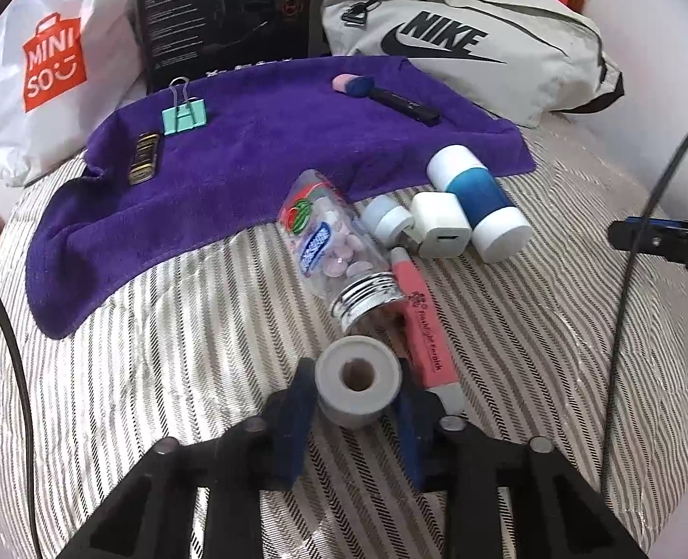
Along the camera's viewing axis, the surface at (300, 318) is 14.2 centimeters out.
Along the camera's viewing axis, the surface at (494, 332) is 14.1 centimeters out.
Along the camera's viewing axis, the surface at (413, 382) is 9.7 centimeters out.
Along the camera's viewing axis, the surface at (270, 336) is 13.6 centimeters out.
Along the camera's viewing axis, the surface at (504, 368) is 12.9 centimeters out.
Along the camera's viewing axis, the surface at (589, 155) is 29.4 centimeters out.
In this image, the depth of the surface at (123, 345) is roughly 12.6 centimeters.
